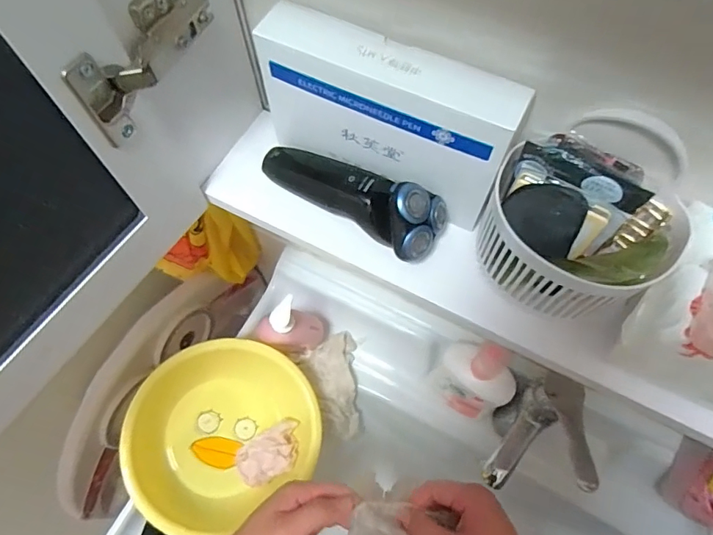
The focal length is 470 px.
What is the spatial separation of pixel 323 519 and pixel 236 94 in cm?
36.0

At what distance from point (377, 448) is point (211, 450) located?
0.248 metres

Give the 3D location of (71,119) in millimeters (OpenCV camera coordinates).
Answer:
(-159, -82, 261)

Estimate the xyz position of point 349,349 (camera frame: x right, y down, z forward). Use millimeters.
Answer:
(-10, 122, 695)

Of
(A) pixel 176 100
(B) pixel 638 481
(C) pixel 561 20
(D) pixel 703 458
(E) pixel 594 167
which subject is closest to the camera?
(E) pixel 594 167

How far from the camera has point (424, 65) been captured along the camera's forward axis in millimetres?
301

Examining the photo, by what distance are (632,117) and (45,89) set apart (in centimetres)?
33.2

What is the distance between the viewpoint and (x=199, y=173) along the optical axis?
1.274 ft

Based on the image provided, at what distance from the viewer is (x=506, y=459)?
1.724ft

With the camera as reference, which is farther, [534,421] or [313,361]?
[313,361]

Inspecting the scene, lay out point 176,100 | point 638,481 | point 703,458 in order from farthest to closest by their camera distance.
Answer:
point 638,481, point 703,458, point 176,100

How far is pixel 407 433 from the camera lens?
2.315ft

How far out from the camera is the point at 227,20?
1.140 ft

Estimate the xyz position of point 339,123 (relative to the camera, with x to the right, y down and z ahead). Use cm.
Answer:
(-1.3, -10.7, 35.1)

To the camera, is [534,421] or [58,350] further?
[534,421]

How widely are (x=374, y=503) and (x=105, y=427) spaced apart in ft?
1.438

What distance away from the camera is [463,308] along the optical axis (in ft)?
1.299

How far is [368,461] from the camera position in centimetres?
71.8

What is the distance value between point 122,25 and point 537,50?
1.169ft

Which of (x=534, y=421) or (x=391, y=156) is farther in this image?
(x=534, y=421)

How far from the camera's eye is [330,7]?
40.8 centimetres

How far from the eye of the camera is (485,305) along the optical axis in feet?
1.276

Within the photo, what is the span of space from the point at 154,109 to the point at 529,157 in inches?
9.87
